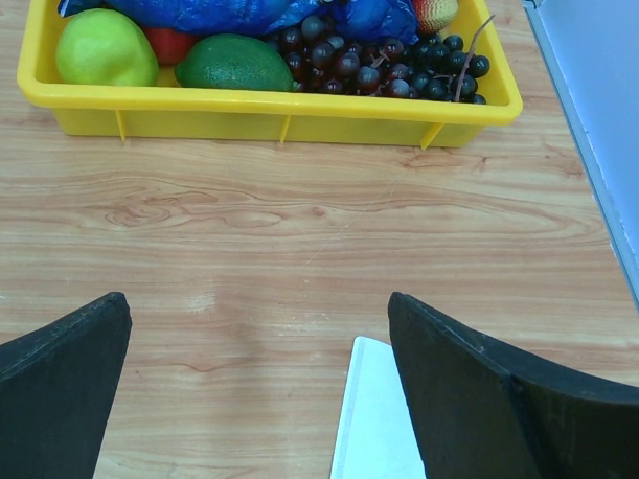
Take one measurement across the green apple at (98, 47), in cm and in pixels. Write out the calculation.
Real size ≈ 6.2 cm
Edges: (58, 47), (150, 47)
Size in the image = 150 - 58 = 92 px
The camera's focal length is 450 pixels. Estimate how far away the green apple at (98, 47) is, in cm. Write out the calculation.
Depth = focal length * real size / size in the image = 450 * 6.2 / 92 = 30.3 cm
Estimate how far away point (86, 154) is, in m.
0.346
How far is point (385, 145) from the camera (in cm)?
39.2
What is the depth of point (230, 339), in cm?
30.6
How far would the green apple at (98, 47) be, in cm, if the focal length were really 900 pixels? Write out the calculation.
Depth = focal length * real size / size in the image = 900 * 6.2 / 92 = 60.7 cm
